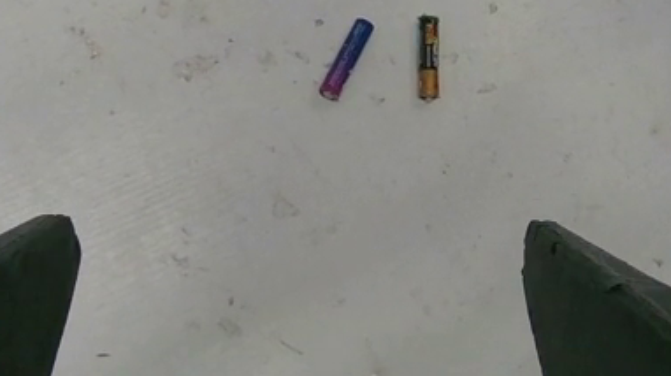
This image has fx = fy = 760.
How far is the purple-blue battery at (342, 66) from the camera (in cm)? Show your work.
Real size ~ 4.4 cm
Endpoints: (327, 97), (366, 20)
Apparent size = sqrt((366 - 327)**2 + (97 - 20)**2) = 86 px
Depth = focal length * real size / apparent size = 760 * 4.4 / 86 = 38.9 cm
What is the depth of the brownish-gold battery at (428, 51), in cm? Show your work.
Real size ~ 4.2 cm
Endpoints: (428, 16), (428, 99)
Apparent size = 99 - 16 = 83 px
Depth = focal length * real size / apparent size = 760 * 4.2 / 83 = 38.5 cm
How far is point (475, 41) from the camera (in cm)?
39.5
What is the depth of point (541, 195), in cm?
38.4
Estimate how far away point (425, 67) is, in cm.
38.0
